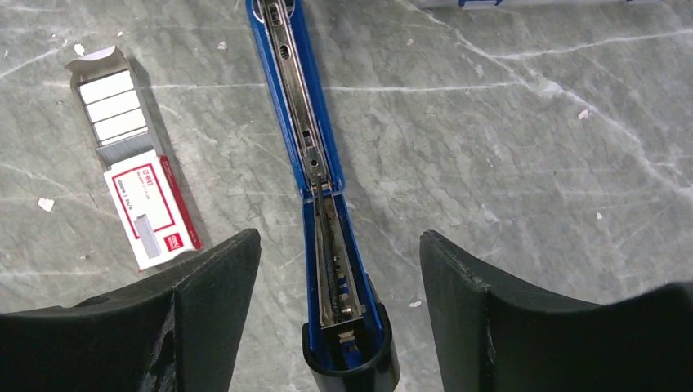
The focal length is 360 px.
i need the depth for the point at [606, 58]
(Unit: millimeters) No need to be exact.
262 mm.
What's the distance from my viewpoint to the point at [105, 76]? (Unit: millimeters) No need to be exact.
233 mm.
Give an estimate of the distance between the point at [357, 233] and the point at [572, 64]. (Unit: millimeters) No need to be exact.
203 mm.
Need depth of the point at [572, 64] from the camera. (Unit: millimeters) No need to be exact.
261 mm.
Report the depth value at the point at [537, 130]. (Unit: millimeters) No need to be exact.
260 mm.
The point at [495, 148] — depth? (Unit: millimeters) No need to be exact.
258 mm.
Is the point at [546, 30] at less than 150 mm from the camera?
No.
